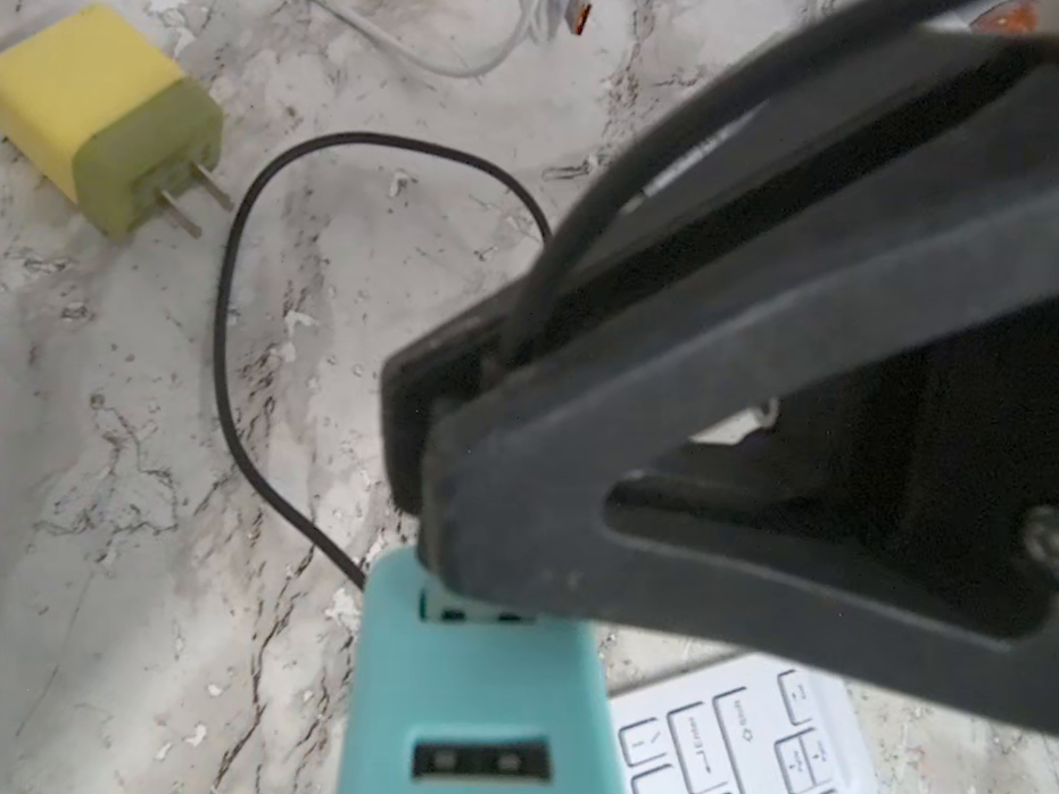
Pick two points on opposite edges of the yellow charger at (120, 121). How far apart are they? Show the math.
True size ≈ 4.3 cm
Edges: (57, 186), (176, 65)
Apparent size = √((176 − 57)² + (186 − 65)²) = 170 px
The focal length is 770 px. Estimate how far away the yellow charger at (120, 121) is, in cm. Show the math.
Distance = focal length × true size / apparent size = 770 × 4.3 / 170 = 19.5 cm
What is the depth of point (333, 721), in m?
0.191
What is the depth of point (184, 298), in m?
0.213
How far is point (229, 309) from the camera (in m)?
0.216
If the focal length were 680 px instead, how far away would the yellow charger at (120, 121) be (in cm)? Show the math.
Distance = focal length × true size / apparent size = 680 × 4.3 / 170 = 17.2 cm
